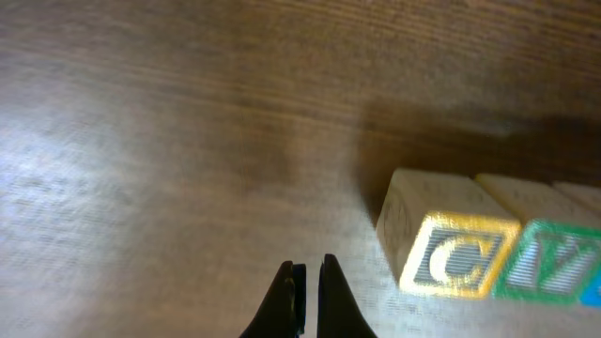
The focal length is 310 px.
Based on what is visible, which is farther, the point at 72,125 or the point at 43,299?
the point at 43,299

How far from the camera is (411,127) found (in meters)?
0.10

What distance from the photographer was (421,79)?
9.8 cm

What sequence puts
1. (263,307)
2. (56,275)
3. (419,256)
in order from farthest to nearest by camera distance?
1. (56,275)
2. (419,256)
3. (263,307)

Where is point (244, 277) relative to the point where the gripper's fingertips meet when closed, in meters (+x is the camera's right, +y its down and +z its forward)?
(-0.023, 0.013, 0.037)

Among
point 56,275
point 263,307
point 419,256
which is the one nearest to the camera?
point 263,307

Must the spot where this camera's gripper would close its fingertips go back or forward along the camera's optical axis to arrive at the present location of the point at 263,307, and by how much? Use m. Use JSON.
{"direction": "back", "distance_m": 0.030}

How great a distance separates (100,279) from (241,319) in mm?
65

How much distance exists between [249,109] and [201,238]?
57 millimetres

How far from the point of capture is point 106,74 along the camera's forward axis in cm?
9.7

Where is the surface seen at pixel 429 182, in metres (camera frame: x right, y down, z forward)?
(0.043, 0.004, 0.102)

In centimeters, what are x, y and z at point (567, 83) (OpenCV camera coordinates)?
(8.8, -2.8, 9.9)

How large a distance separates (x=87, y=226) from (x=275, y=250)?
76 millimetres

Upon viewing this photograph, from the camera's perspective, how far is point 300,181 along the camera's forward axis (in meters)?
0.11

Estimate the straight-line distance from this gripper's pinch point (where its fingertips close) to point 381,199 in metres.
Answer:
0.04

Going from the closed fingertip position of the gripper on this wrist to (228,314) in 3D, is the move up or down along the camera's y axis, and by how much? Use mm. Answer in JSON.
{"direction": "down", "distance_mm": 34}

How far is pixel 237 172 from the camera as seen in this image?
0.11 meters

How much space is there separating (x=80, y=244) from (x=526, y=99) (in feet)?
0.58

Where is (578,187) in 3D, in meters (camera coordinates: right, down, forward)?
(0.103, 0.007, 0.112)

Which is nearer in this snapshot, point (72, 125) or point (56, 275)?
point (72, 125)

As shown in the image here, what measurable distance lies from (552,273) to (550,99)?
0.185 feet

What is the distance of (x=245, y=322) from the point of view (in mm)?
143

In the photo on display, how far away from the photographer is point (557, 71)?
9.8 cm

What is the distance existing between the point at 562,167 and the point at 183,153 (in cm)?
13.9

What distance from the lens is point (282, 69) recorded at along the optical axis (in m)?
0.10

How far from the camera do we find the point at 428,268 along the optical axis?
9.2cm

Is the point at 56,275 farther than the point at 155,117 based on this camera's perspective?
Yes
